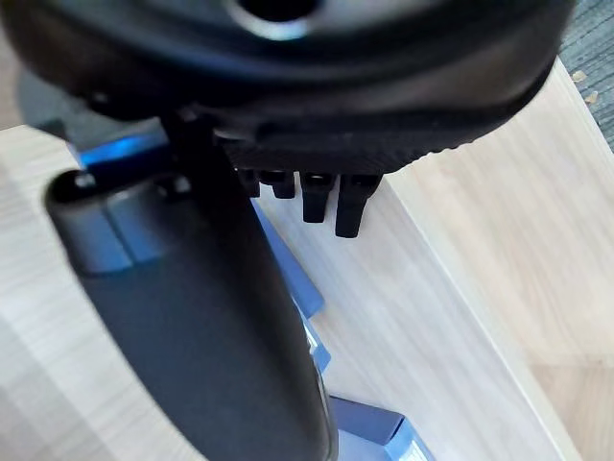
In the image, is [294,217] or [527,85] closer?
[527,85]

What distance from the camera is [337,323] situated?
209mm

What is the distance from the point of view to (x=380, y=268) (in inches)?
6.63

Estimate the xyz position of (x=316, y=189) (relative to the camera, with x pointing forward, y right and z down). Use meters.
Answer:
(0.134, 0.001, -0.020)

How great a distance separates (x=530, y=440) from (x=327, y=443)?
14.2cm

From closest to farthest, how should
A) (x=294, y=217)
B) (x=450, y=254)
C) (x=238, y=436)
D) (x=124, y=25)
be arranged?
(x=124, y=25) → (x=238, y=436) → (x=450, y=254) → (x=294, y=217)

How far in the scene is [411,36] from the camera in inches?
1.85

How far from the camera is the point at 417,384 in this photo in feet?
0.613

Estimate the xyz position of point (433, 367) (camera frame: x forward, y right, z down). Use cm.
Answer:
(17.7, 7.3, 8.2)

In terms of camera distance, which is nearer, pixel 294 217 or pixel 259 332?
pixel 259 332

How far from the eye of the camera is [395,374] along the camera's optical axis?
0.197m

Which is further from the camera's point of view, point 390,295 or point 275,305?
point 390,295

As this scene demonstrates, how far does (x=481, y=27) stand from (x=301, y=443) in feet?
0.301

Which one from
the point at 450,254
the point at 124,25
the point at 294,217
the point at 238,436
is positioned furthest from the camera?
the point at 294,217

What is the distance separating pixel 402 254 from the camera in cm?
15.5

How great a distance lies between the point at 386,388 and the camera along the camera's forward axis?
20.4cm

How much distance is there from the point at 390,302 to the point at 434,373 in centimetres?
5.1

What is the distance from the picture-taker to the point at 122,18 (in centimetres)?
4.1

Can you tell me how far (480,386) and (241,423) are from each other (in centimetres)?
15.8

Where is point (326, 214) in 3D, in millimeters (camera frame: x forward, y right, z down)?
(165, 8, -10)

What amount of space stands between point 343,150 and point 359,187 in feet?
0.174

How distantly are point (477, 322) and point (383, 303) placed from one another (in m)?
0.051

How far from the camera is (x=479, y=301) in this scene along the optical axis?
15.3 cm
